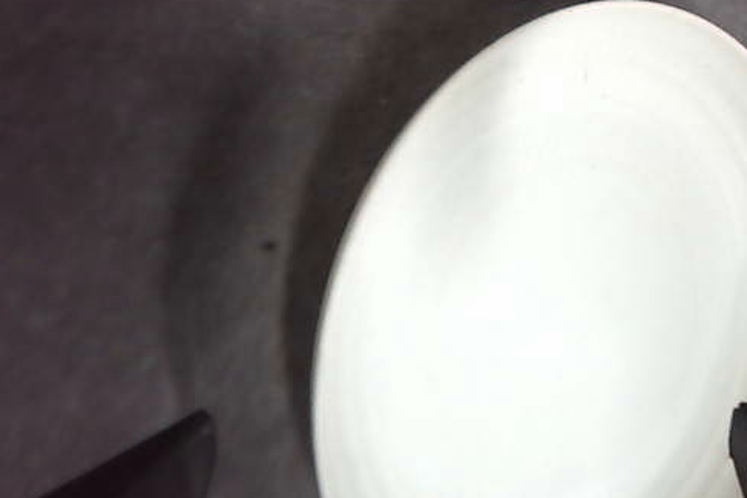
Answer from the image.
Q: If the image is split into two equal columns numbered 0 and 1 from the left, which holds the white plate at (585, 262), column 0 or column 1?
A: Column 1
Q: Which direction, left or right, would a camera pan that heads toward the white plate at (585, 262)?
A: Right
